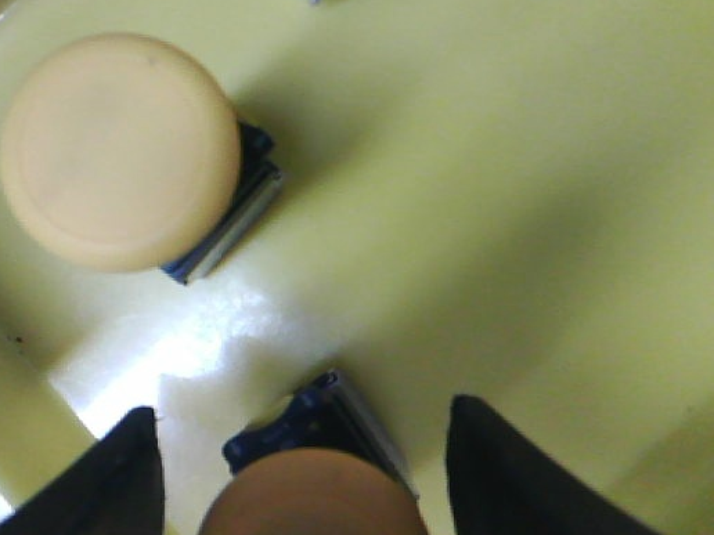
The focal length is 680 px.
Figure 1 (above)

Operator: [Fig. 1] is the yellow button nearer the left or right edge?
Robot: left
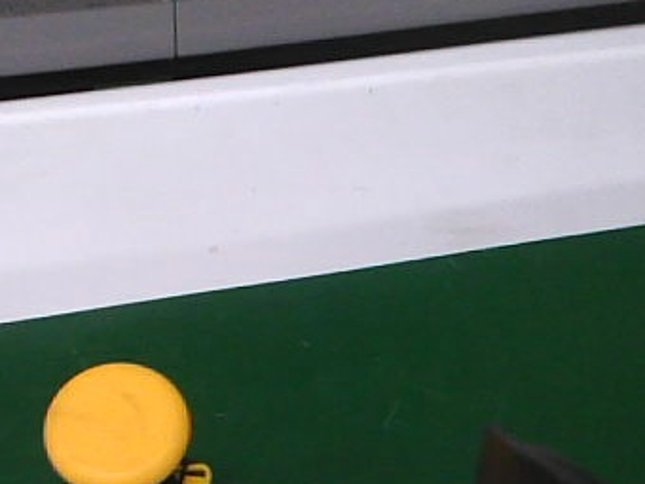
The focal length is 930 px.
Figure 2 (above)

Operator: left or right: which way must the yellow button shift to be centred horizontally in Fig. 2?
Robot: right
